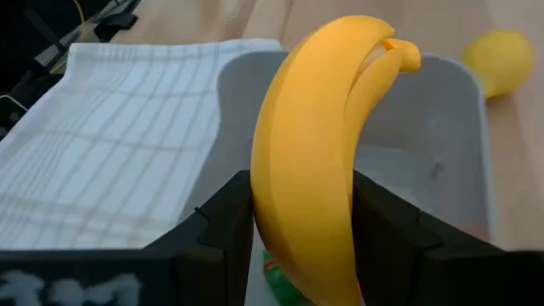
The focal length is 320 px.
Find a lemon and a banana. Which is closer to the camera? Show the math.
Lemon: at (499, 52), depth ≈ 20.9 cm
Banana: at (329, 86), depth ≈ 9.0 cm
Comparison: 9.0 < 20.9
Closer: banana
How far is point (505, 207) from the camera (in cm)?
18.6
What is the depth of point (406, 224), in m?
0.067
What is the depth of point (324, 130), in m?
0.085
